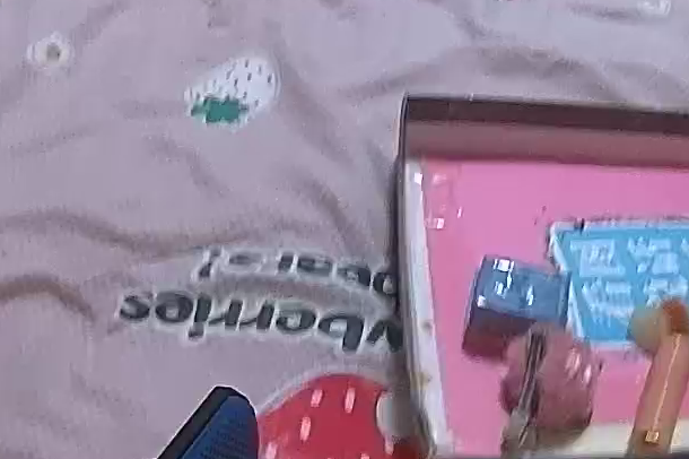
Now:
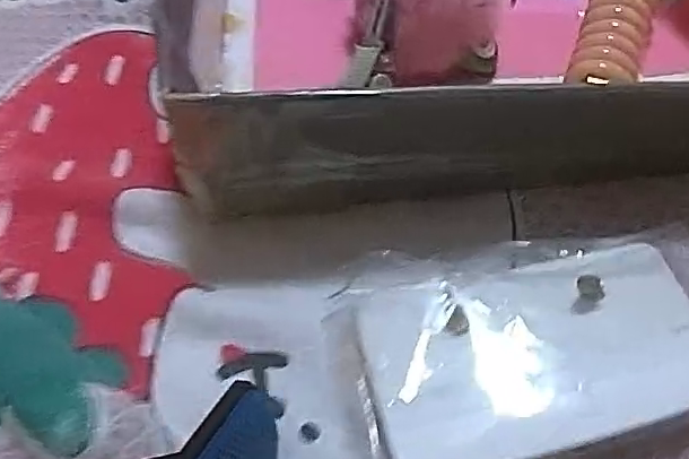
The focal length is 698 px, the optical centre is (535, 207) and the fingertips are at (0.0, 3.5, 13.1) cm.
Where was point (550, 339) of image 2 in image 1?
out of view
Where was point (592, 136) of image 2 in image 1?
out of view
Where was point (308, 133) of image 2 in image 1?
out of view
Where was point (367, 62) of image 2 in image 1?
[521, 421]
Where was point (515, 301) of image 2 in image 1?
out of view
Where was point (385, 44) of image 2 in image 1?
[532, 412]
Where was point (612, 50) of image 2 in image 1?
[660, 413]
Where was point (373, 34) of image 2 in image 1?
[523, 403]
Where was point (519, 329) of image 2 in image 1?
out of view
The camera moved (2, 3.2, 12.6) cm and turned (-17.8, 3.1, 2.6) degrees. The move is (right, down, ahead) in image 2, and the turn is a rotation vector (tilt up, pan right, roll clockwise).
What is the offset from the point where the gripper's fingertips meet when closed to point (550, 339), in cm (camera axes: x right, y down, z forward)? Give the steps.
In image 1: out of view, so can't triangulate
Depth by eye ≈ 12.5 cm
Right of the camera = (x − centre x) × depth / focal length = (550 − 535) × 12.5 / 698 = 0.3 cm
Down from the camera = (y − centre y) × depth / focal length = (339 − 207) × 12.5 / 698 = 2.4 cm
Offset = (right, down, depth) − fingertips = (0.3, 2.4, 12.5) − (0.0, 3.5, 13.1) = (0.3, -1.1, -0.6) cm
Is that point where the fingertips would close? maybe
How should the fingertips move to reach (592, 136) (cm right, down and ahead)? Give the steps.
In image 1: out of view, so can't triangulate
Depth by eye ≈ 14.3 cm
Right of the camera = (x − centre x) × depth / focal length = (592 − 535) × 14.3 / 698 = 1.2 cm
Down from the camera = (y − centre y) × depth / focal length = (136 − 207) × 14.3 / 698 = -1.5 cm
Offset = (right, down, depth) − fingertips = (1.2, -1.5, 14.3) − (0.0, 3.5, 13.1) = (1.2, -5.0, 1.2) cm
Is that point where the fingertips would close? no
